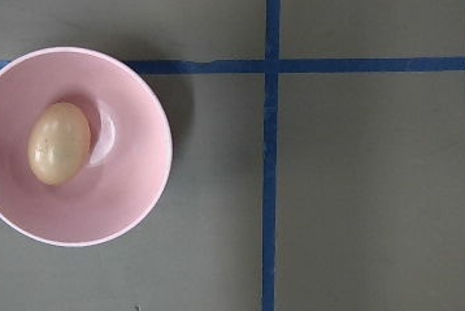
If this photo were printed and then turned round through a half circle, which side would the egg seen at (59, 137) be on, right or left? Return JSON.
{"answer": "right"}
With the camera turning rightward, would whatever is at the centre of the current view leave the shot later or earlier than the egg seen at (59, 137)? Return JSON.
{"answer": "later"}
